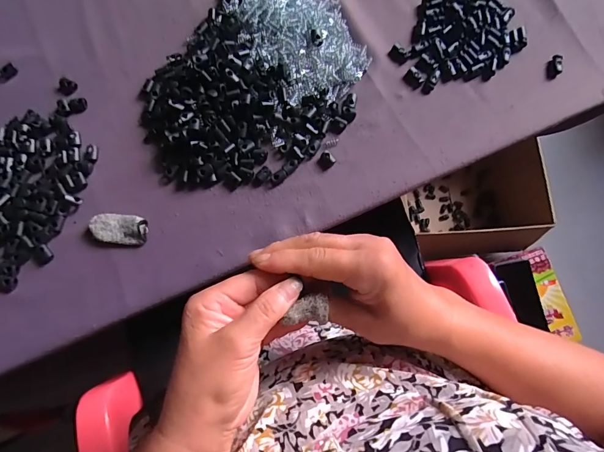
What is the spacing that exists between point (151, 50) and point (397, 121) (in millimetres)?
272

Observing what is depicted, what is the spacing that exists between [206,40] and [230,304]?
28.2 cm

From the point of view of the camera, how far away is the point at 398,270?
0.235 m

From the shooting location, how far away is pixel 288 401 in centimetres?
26.8

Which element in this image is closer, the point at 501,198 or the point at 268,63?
the point at 268,63

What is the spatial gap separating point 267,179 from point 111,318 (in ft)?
0.625

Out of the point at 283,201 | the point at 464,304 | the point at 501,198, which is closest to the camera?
the point at 464,304

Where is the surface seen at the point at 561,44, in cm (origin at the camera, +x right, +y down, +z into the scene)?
(29.0, -20.3, 39.6)

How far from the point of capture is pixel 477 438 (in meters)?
0.176

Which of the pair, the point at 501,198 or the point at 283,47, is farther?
the point at 501,198

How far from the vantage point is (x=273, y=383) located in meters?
0.289

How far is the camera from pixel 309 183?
35.0 centimetres

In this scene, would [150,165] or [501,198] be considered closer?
[150,165]

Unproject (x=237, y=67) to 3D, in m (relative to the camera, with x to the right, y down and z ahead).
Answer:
(-0.062, -0.153, 0.341)

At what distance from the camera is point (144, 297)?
32.3cm

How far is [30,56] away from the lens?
1.229ft

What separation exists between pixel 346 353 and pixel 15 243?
1.042ft

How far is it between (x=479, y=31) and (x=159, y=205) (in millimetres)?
384

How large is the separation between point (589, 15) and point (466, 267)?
33.4 cm

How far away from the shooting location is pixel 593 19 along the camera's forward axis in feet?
1.355

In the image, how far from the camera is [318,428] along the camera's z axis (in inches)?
9.73

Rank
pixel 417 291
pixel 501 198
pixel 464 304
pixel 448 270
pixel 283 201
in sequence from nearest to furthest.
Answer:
pixel 417 291 < pixel 464 304 < pixel 283 201 < pixel 448 270 < pixel 501 198

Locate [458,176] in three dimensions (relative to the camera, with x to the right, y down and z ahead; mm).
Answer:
(408, -129, 926)
